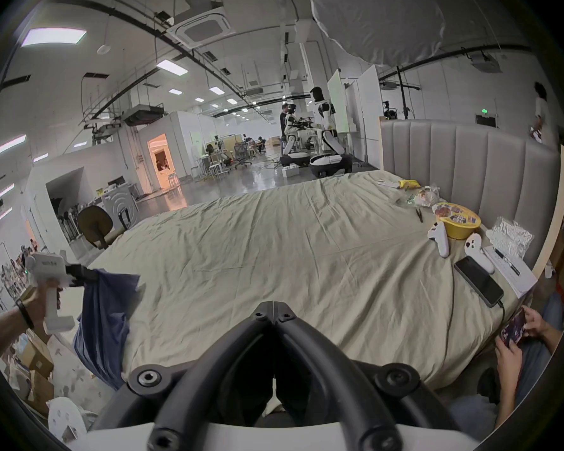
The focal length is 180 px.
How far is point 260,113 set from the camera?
662.1 cm

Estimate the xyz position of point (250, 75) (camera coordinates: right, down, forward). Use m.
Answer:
(-1.321, -6.758, 6.160)

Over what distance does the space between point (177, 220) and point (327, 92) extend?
6.148 meters

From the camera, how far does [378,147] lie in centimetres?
261.0

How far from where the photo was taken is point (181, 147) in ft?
19.986

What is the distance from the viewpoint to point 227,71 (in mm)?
5884

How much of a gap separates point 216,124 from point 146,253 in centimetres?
795.2

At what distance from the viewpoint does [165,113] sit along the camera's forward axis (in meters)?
5.591

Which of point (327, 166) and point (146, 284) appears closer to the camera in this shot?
point (146, 284)

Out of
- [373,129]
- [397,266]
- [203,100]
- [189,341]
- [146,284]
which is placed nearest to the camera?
[189,341]

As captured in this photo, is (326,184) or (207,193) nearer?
(326,184)

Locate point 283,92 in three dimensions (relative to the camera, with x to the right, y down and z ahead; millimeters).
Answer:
(134, -5877, 6580)

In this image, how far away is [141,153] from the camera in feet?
19.191

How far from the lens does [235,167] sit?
243.51 inches

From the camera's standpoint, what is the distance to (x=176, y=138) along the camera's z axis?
5.925m

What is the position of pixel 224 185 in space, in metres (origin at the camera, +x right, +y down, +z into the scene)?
(-1.420, -1.010, 4.277)

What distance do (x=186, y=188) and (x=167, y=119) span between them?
11.493ft

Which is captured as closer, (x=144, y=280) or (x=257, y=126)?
(x=144, y=280)

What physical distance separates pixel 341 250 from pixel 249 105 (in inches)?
319.98

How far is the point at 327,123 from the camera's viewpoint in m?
2.504

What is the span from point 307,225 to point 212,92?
8421 mm

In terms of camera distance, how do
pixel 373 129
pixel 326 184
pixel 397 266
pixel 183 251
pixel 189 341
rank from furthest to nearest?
pixel 373 129 → pixel 326 184 → pixel 183 251 → pixel 397 266 → pixel 189 341

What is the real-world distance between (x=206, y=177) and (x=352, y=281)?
256.08 inches
